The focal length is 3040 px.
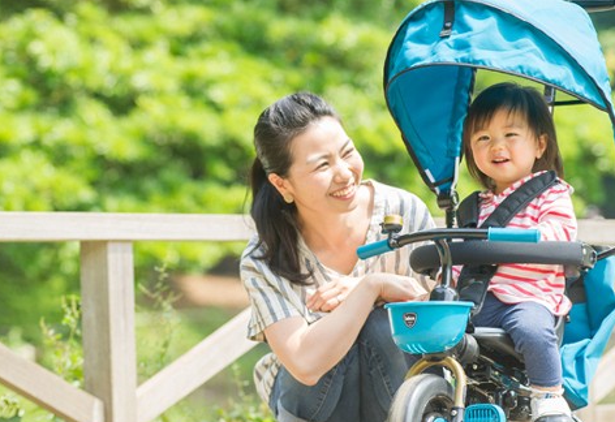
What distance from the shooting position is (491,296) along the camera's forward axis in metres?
7.79

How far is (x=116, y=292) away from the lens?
10.3 meters

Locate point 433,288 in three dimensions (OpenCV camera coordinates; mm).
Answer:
(324, 200, 7828)

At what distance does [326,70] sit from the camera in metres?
26.0

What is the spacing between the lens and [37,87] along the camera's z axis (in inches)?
982

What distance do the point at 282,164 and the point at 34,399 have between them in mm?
2078

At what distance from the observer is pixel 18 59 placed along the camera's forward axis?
81.1ft

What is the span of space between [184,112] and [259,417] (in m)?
12.7

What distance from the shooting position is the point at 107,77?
79.6ft

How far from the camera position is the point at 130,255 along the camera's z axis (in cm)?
1033

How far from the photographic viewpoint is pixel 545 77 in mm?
7539

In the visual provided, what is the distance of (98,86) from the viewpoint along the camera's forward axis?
24.3m

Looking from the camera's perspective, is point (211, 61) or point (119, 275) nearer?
point (119, 275)

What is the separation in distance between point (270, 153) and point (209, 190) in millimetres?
16398

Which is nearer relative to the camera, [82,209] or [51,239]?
[51,239]

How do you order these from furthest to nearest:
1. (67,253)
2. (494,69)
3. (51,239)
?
1. (67,253)
2. (51,239)
3. (494,69)

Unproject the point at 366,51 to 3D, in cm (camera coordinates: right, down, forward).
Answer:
(51, -137, 2613)

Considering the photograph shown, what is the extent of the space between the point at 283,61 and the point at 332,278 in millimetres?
17566

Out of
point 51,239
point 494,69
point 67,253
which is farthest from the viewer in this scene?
point 67,253

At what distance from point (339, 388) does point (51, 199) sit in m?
15.4

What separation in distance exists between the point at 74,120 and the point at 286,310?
53.4ft

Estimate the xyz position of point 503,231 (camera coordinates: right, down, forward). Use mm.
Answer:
(470, 48, 7277)
